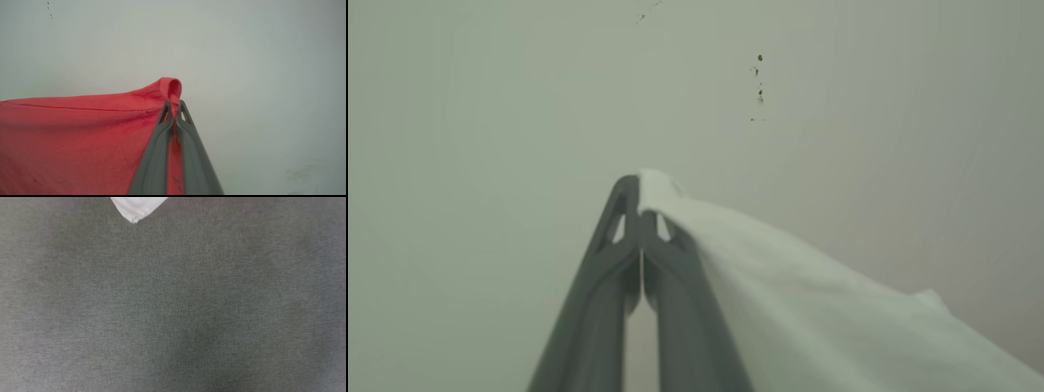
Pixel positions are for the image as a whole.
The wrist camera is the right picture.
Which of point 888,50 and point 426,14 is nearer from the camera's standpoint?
point 426,14

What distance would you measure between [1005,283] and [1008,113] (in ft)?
0.655

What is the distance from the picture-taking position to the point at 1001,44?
0.451 metres

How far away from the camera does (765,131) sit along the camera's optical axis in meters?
0.365

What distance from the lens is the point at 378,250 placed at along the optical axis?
38.2cm

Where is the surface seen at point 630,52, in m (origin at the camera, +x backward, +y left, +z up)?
(-0.400, 0.066, 0.144)

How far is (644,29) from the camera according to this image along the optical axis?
399 mm

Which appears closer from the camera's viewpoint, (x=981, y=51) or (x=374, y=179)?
(x=374, y=179)

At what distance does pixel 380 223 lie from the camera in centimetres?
38.4

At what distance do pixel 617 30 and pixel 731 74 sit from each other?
0.122 m

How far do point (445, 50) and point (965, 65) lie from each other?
0.542 meters

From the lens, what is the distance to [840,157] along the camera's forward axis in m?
0.379

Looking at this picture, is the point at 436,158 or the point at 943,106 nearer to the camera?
the point at 436,158

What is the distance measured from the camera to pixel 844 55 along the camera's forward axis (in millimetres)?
430

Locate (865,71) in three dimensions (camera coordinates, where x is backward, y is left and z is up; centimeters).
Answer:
(-42.9, -17.2, 12.9)

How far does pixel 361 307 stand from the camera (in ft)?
1.089

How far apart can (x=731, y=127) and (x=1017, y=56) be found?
13.27 inches

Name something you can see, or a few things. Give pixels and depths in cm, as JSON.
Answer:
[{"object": "pale plain wall", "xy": [459, 78], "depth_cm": 38.5}]
